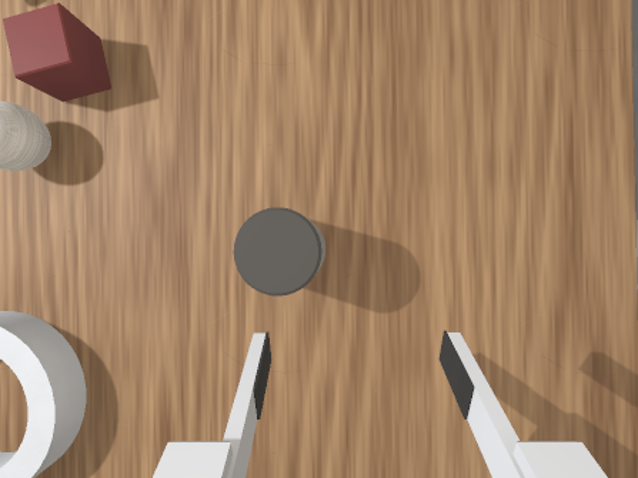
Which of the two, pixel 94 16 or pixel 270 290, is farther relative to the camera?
pixel 94 16

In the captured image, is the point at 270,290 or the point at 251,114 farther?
the point at 251,114

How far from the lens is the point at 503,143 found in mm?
204

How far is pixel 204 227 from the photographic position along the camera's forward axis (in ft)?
0.702

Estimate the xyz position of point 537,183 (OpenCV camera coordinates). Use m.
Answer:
(0.131, -0.033, 0.202)

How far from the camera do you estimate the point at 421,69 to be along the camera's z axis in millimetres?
207

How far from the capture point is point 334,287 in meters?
0.209

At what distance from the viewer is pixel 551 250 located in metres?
0.201

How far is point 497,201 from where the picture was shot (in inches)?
8.01

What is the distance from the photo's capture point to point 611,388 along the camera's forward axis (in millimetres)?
199

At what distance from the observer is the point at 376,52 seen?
20.9 centimetres

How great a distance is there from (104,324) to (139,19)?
0.649 ft

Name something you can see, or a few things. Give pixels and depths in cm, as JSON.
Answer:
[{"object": "cube", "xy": [56, 53], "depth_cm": 18.5}, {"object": "cylinder", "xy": [279, 251], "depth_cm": 15.8}, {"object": "ball", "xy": [4, 136], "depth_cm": 18.6}]

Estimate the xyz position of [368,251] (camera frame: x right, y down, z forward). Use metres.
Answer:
(0.031, 0.008, 0.208)

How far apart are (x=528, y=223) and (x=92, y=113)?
0.928 ft

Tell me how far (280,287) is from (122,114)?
0.529 feet

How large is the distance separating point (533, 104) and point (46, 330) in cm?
33.2
